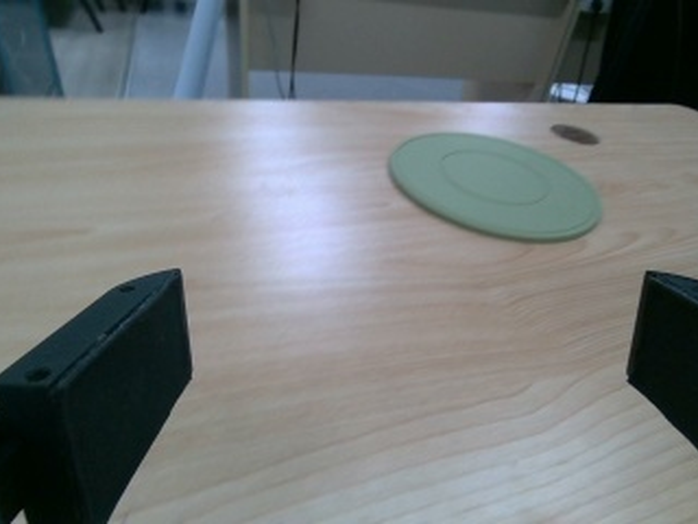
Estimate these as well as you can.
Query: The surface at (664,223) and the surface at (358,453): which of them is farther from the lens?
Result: The surface at (664,223).
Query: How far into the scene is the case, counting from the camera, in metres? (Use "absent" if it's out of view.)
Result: absent
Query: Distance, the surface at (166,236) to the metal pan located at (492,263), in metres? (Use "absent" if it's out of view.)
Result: absent
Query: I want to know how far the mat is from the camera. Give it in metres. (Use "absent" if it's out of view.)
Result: 0.343 m.
